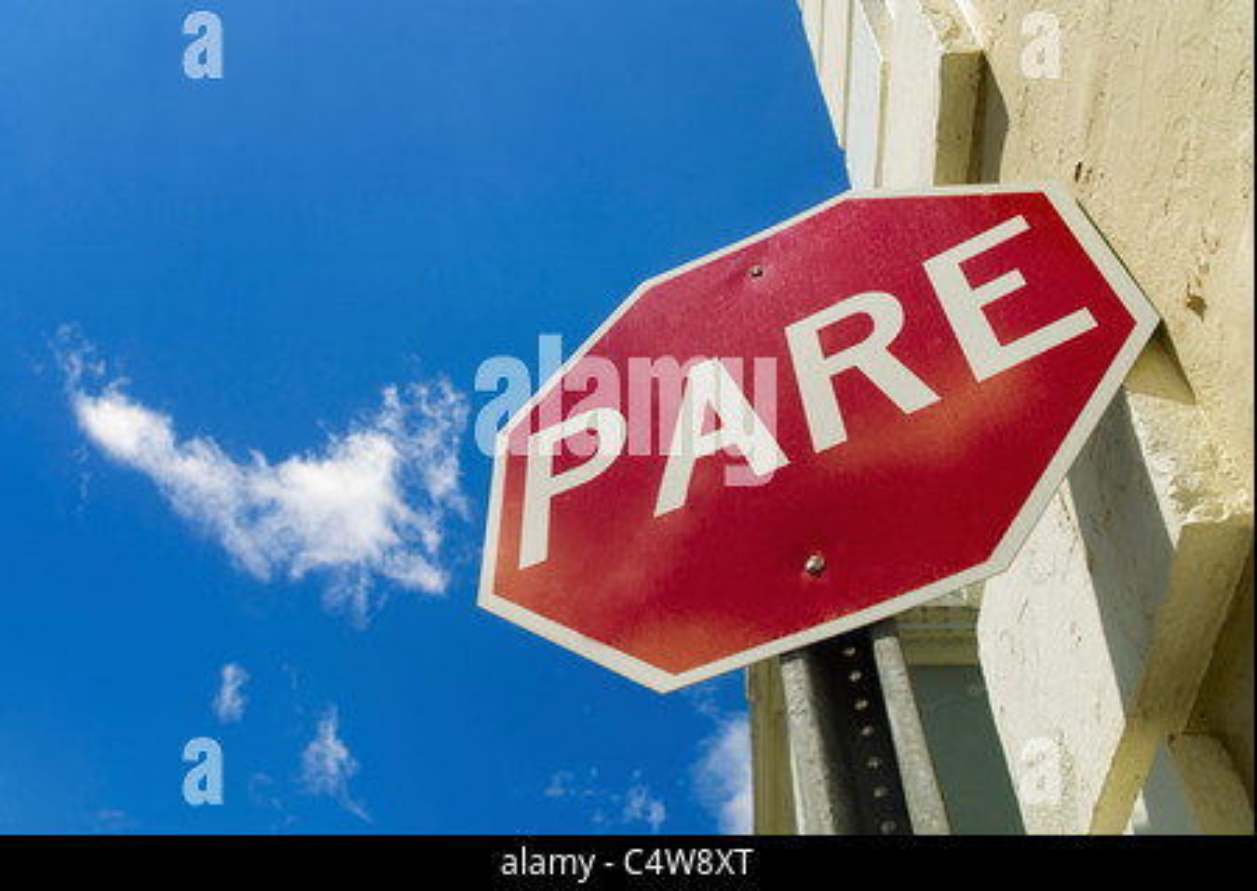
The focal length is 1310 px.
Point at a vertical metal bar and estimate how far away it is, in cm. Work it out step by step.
Location: (858, 738)
Edge pixels: (833, 638), (881, 833)
Span in the image = sqrt((881 - 833)^2 + (833 - 638)^2) = 201 px
True span: about 22.0 cm
Depth = focal length * true span / span in the image = 1310 * 22.0 / 201 = 143.4 cm
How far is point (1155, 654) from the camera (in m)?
1.744
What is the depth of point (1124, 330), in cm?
169.3
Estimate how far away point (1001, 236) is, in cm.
192.4
